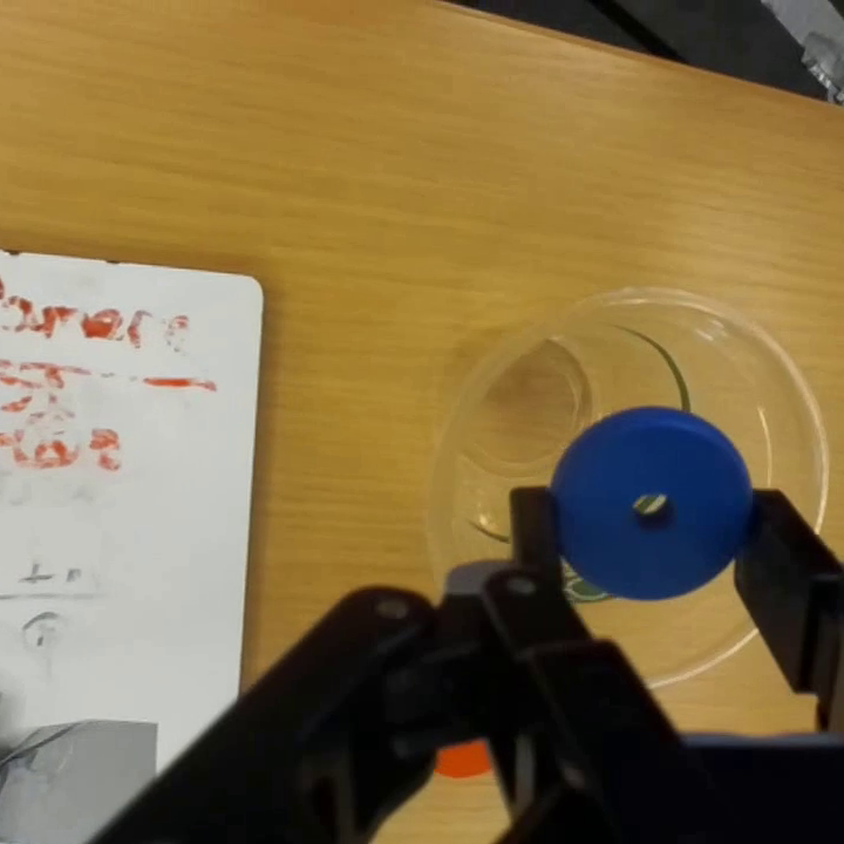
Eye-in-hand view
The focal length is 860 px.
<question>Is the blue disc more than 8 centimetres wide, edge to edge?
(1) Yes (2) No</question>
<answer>2</answer>
